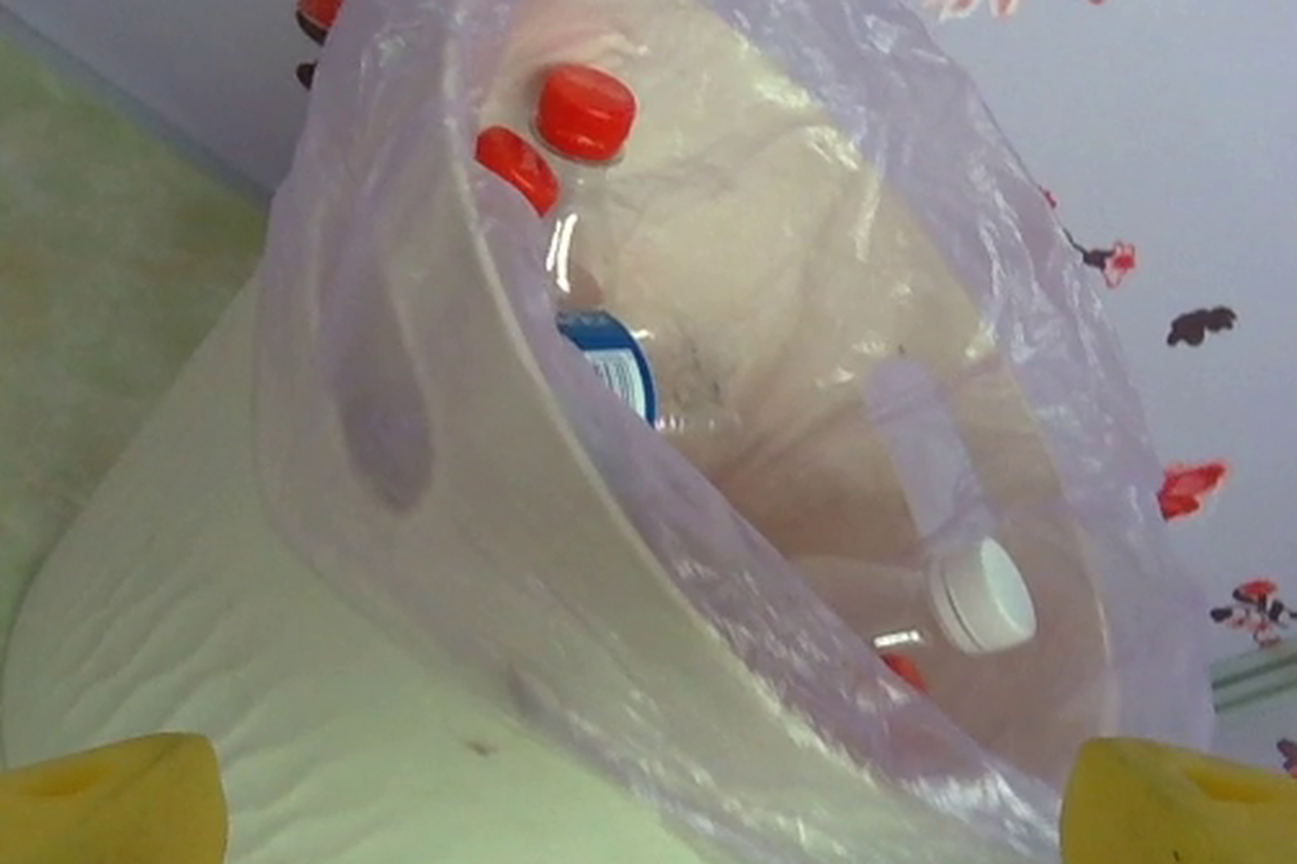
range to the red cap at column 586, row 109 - 31.3 cm.
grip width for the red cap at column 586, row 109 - 3.0 cm.
